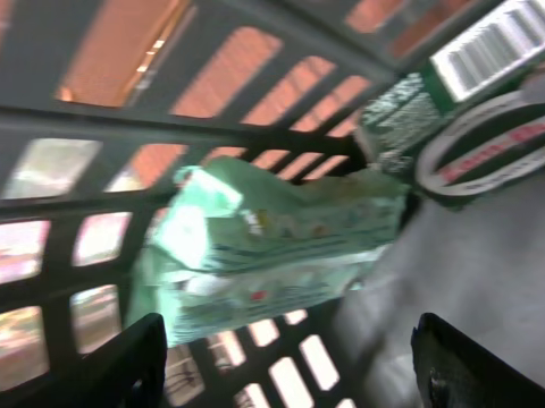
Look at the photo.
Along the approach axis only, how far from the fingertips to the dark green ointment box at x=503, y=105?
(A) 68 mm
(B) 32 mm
B
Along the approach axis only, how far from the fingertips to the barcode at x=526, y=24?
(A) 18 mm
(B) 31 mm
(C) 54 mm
B
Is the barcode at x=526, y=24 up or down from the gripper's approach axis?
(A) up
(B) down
A
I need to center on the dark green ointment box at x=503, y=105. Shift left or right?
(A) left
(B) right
B
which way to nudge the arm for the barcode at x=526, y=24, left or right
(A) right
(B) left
A
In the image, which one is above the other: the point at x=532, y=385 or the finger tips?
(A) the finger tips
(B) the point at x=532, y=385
A
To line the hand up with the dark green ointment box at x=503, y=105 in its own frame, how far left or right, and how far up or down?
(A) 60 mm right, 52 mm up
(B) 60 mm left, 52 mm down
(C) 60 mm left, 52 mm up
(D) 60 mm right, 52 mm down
A
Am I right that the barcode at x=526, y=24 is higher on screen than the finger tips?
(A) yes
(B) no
A
